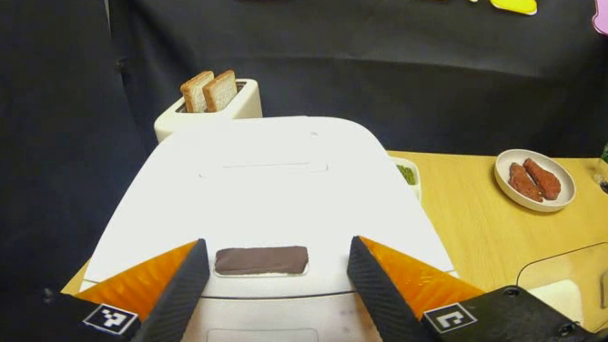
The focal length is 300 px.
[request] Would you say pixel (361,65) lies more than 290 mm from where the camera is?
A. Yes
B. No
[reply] A
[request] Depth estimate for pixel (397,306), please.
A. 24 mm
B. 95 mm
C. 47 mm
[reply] B
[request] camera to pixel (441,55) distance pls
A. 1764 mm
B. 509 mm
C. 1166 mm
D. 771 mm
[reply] B
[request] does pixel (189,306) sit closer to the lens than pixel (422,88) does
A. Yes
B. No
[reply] A
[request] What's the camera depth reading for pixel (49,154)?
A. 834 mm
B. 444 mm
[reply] B
